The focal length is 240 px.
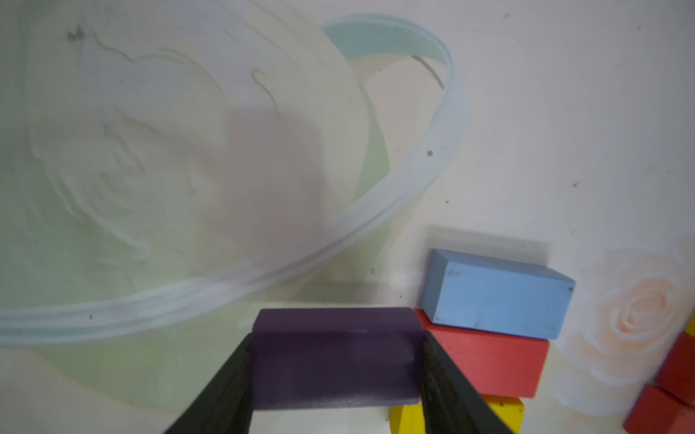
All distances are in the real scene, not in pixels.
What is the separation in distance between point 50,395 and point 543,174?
266 mm

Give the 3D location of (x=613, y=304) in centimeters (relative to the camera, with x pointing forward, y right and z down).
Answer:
(13.0, 14.6, 4.7)

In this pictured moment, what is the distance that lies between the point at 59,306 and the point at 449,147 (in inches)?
7.78

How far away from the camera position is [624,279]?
0.128 meters

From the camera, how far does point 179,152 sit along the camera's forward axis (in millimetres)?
107

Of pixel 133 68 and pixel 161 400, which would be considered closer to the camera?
pixel 133 68

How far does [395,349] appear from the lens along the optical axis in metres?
0.088

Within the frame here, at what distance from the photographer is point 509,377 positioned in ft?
0.388

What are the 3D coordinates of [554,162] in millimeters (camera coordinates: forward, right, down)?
(116, 102, -21)

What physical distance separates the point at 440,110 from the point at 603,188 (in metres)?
0.090

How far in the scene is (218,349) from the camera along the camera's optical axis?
0.123 meters

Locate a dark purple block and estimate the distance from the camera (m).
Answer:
[335, 360], 0.086 m

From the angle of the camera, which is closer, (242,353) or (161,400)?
(242,353)

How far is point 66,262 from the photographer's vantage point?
0.370 feet

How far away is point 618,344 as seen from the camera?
13.4cm

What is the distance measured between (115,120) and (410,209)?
5.32 inches

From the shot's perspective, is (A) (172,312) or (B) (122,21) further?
(A) (172,312)

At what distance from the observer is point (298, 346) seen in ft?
0.278
